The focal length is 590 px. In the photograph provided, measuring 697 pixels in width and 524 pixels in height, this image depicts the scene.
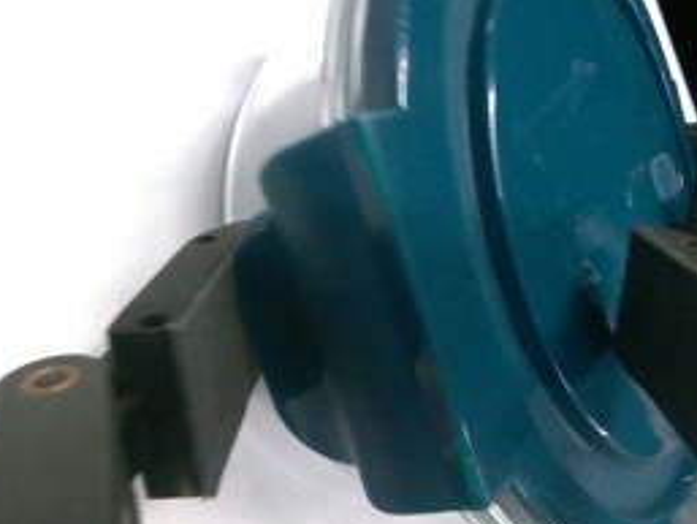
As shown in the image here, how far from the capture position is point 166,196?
0.431 ft

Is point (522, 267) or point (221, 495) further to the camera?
point (221, 495)

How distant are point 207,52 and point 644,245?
111mm

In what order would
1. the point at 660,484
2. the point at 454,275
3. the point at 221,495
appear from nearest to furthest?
1. the point at 454,275
2. the point at 660,484
3. the point at 221,495

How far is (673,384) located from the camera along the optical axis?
3.29 inches

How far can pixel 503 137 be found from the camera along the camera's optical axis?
84 millimetres

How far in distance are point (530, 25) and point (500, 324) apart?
0.05 metres

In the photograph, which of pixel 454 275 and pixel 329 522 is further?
pixel 329 522

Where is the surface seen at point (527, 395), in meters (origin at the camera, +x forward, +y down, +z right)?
(0.081, 0.019, 0.026)

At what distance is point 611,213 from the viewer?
0.11m

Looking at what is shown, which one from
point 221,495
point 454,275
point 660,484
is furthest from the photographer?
point 221,495

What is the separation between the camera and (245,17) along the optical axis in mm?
159

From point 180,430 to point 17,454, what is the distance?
0.02m

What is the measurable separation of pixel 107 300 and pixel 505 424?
0.262 ft

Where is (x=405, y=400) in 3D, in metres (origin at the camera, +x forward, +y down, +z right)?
(0.075, 0.018, 0.007)

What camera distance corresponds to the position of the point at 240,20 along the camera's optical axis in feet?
0.52

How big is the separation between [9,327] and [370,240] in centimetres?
7.0

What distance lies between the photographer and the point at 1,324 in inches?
4.12

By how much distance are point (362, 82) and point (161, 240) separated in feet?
0.23

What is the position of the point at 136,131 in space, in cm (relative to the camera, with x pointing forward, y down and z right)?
(13.0, -2.8, -4.4)

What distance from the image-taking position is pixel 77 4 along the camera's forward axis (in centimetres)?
12.9

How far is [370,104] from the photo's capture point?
0.240ft

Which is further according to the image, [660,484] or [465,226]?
[660,484]
